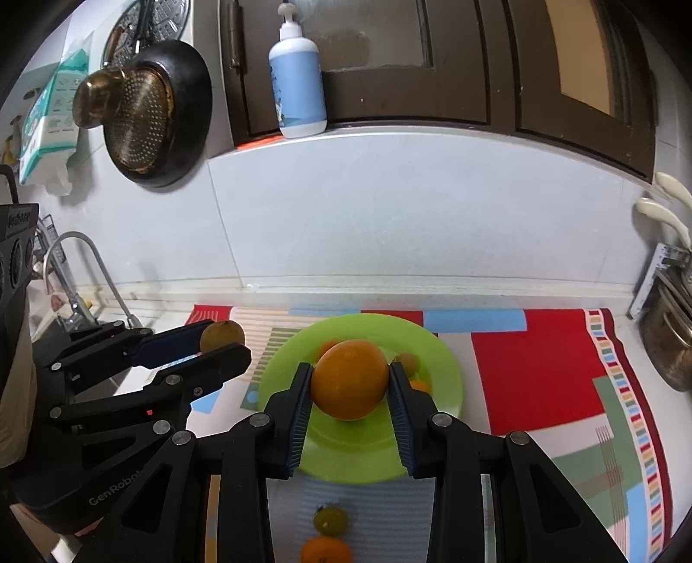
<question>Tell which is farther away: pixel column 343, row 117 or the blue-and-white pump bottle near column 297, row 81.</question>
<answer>The farther one is pixel column 343, row 117.</answer>
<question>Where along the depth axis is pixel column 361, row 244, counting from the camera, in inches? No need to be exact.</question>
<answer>Maybe 13 in.</answer>
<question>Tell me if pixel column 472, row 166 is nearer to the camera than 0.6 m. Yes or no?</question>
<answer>Yes</answer>
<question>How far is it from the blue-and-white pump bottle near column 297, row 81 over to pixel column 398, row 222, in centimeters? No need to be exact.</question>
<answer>My estimate is 21 cm.</answer>
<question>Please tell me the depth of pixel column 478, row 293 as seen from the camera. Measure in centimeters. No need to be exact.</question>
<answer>Pixel column 478, row 293 sits about 34 cm away.</answer>
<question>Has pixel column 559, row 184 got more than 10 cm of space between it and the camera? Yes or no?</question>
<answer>Yes</answer>
